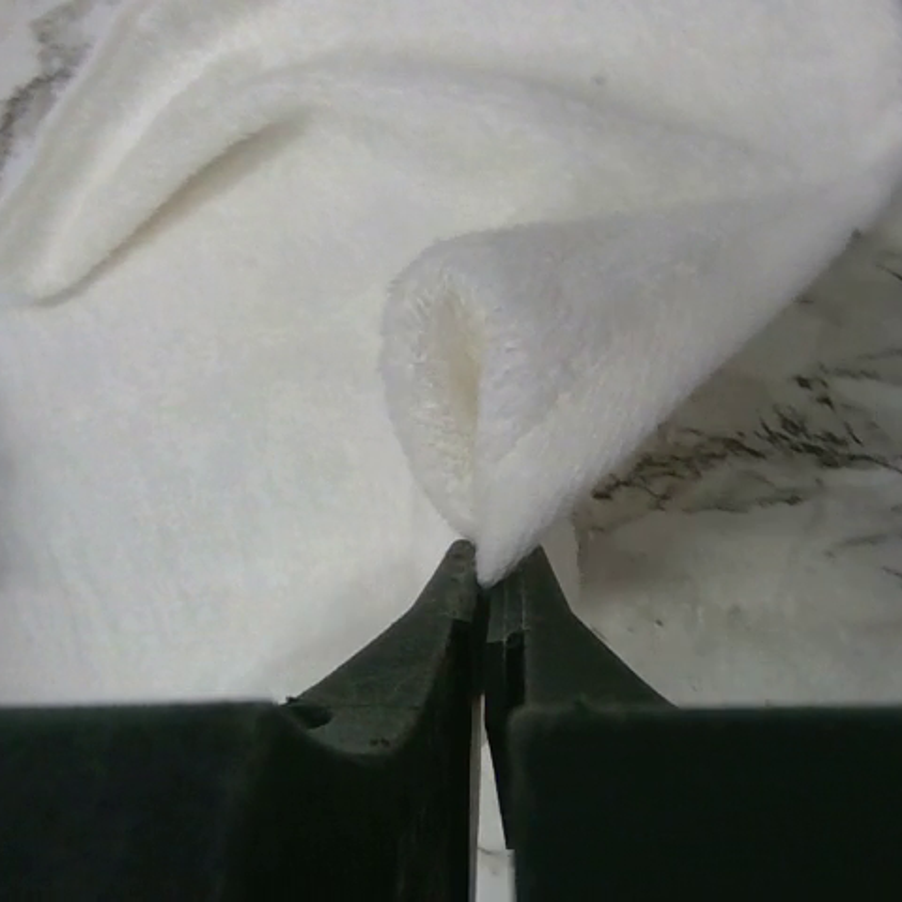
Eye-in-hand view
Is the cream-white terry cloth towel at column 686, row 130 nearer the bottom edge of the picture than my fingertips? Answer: No.
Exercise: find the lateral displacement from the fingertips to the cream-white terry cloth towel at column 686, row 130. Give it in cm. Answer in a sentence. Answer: For the fingers to line up with the cream-white terry cloth towel at column 686, row 130, the hand should shift 4.1 centimeters to the right.
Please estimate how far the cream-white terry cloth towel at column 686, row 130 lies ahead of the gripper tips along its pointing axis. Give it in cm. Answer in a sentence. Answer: Only counting the approach direction, the cream-white terry cloth towel at column 686, row 130 is forward of the fingertip plane by 8.9 centimeters.
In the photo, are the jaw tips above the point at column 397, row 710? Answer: Yes.
